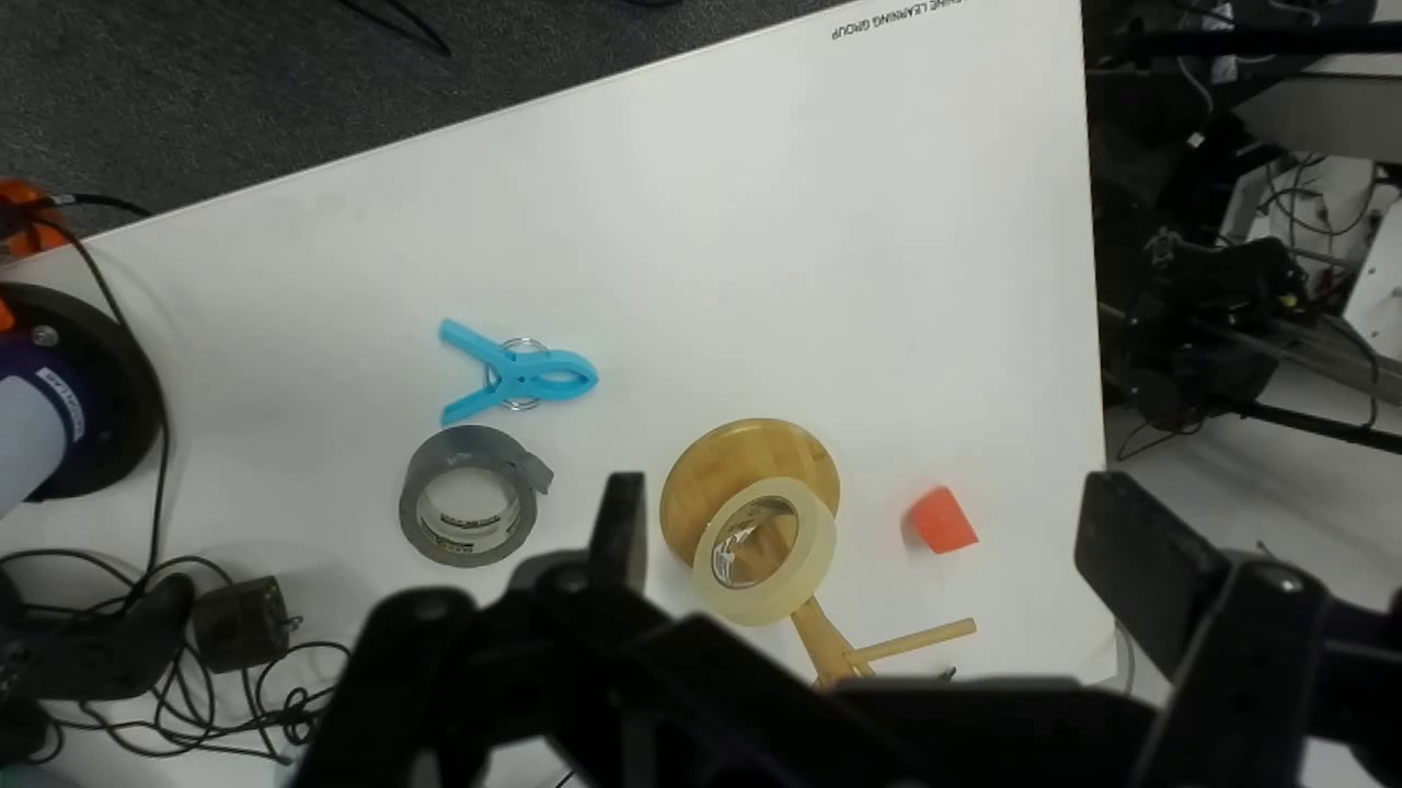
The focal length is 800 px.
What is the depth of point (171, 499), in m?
0.621
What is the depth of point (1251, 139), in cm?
121.7
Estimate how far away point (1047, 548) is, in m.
0.840
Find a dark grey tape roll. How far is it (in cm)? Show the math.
Pixel: (464, 543)
Edges: (442, 563), (497, 430)
Size in the image = √((497 - 442)² + (563 - 430)²) = 144 px
Real size ≈ 11.4 cm
Distance from the camera = focal length · real size / size in the image = 800 · 11.4 / 144 = 63.3 cm
